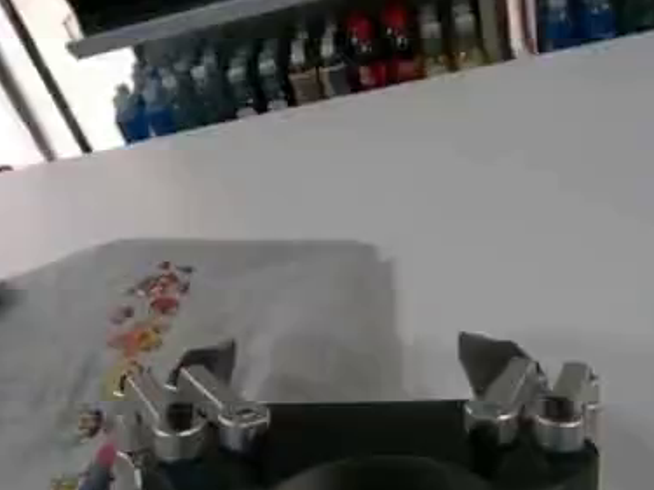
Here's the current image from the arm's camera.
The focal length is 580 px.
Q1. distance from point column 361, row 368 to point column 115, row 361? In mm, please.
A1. 124 millimetres

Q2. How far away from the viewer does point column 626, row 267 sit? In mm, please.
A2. 265 millimetres

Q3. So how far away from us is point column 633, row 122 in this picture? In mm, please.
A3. 353 millimetres

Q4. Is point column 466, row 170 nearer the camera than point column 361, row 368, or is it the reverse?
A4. point column 361, row 368

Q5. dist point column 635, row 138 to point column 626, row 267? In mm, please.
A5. 116 millimetres

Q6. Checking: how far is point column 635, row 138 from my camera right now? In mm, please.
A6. 340 millimetres

